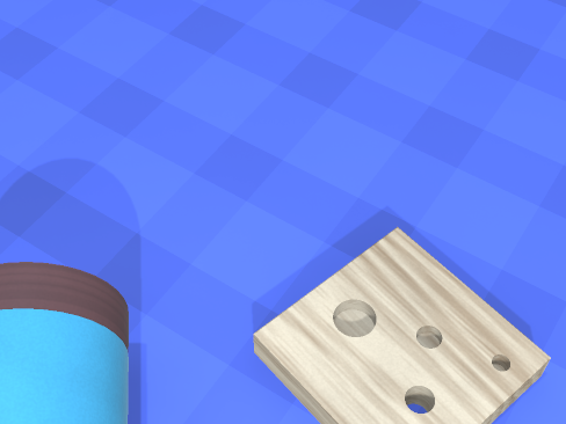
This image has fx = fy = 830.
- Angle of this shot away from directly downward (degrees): 38 deg
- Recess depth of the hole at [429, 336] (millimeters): 5 mm
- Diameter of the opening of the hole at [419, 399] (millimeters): 9 mm
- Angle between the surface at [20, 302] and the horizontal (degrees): 7 deg
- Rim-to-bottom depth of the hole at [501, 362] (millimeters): 6 mm
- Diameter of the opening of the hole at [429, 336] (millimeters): 8 mm
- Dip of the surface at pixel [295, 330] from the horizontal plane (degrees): 0 deg
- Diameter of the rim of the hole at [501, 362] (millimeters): 6 mm
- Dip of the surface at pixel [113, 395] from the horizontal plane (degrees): 69 deg
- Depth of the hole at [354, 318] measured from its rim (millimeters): 6 mm
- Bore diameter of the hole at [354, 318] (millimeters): 14 mm
